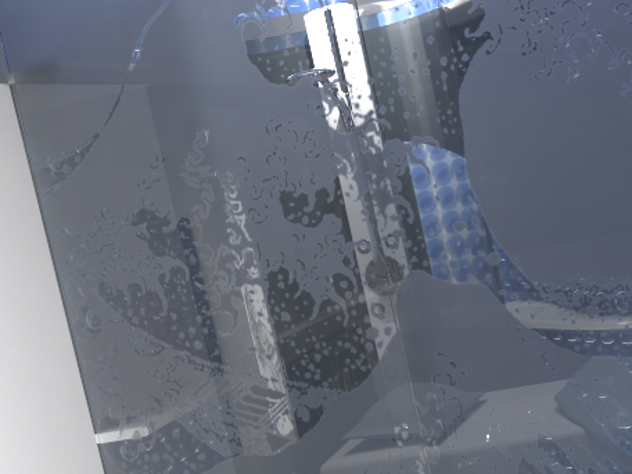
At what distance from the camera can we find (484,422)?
343 cm

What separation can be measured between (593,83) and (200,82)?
1134 mm

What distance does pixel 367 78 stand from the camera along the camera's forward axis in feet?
11.3

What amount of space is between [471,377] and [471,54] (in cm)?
90

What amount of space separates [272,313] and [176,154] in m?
0.54

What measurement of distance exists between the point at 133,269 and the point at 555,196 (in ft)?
4.23

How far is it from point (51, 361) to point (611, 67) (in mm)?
1929

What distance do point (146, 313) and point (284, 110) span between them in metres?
0.76

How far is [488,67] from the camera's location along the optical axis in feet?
10.9

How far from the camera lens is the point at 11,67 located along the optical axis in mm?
3801

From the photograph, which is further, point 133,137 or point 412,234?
point 133,137

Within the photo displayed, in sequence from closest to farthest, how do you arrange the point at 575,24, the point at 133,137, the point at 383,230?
the point at 575,24, the point at 383,230, the point at 133,137

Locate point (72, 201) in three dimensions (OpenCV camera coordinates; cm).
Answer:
(-73, -10, 379)

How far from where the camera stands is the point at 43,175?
12.5 feet

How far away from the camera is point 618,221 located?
3254 millimetres

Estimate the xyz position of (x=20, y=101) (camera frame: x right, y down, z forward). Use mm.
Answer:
(-879, -402, 3805)

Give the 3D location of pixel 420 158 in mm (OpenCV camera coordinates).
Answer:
(291, -217, 3409)

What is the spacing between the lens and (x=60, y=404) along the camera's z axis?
3909mm

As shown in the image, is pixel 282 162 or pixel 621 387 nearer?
pixel 621 387

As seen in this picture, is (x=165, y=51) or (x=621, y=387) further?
(x=165, y=51)

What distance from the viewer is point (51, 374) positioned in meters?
3.90

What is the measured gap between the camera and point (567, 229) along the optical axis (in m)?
3.30

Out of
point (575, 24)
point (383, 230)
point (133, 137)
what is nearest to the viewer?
point (575, 24)
